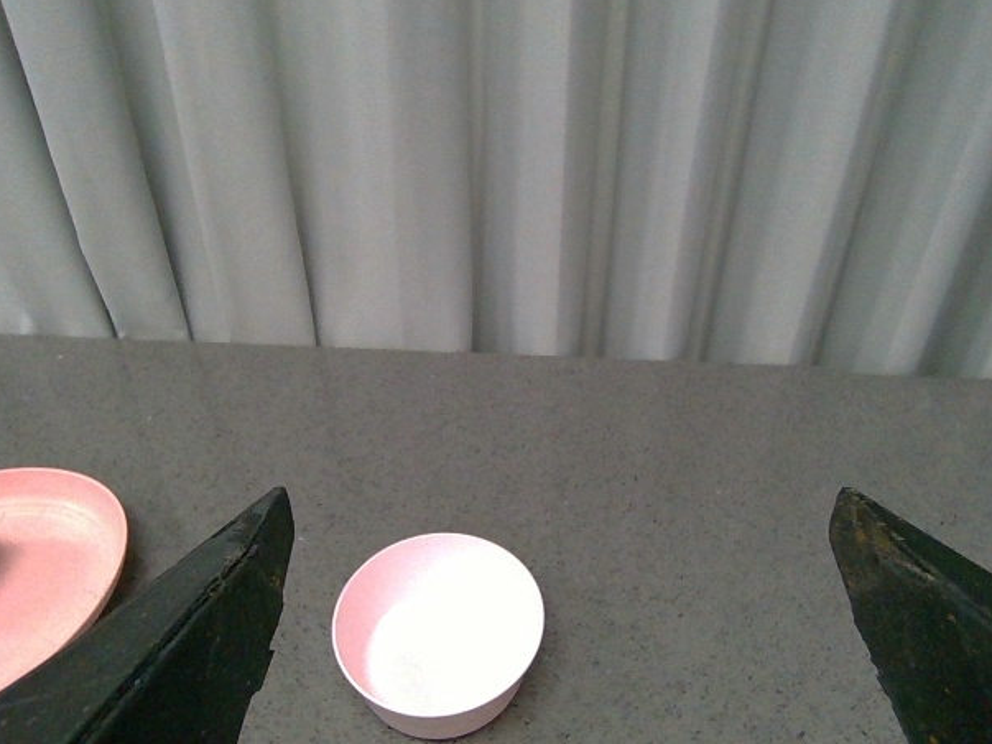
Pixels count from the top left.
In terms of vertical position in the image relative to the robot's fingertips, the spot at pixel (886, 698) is further down.
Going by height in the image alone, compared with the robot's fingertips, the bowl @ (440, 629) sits lower.
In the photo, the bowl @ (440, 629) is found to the left of the gripper.
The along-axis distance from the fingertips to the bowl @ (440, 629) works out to 7.8 in.
